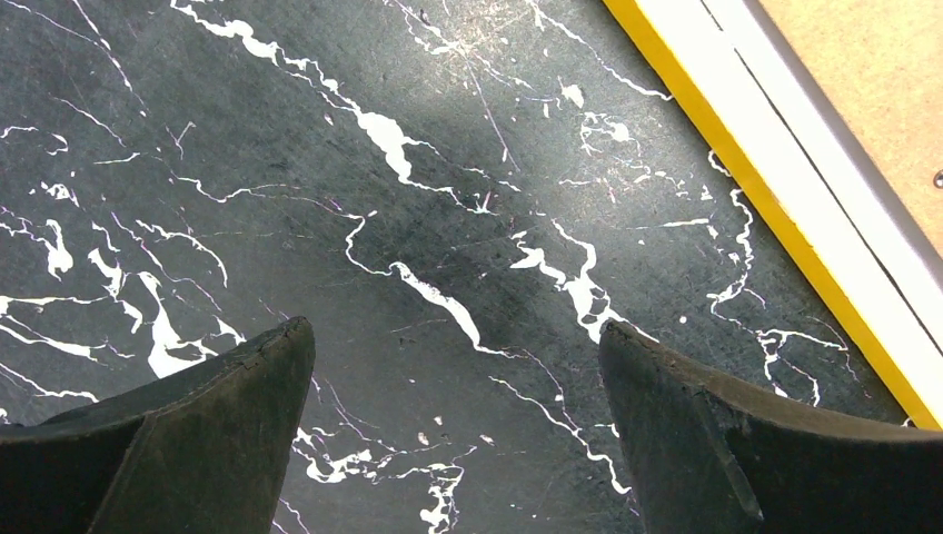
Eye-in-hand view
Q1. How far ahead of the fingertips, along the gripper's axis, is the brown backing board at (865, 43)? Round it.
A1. About 8 centimetres along the axis.

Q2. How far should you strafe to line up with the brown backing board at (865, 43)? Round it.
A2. Roughly 14 centimetres right.

